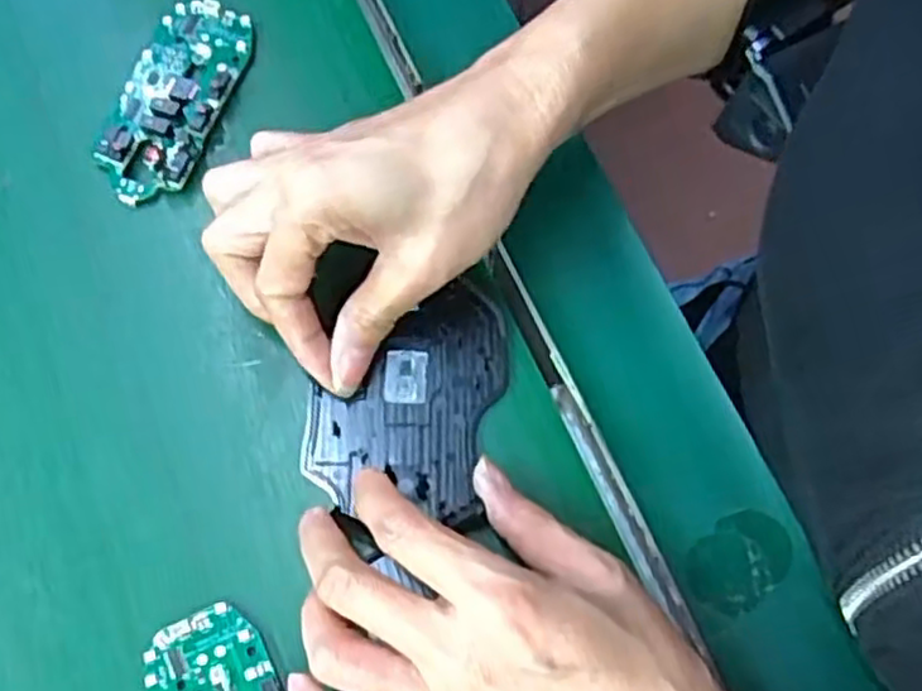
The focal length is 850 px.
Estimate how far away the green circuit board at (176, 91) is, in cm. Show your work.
Edges: (221, 3), (125, 205)
True span ≈ 9.9 cm
Span in the image = √((221 - 125)² + (205 - 3)²) = 224 px
Distance from the camera = focal length · true span / span in the image = 850 · 9.9 / 224 = 37.6 cm
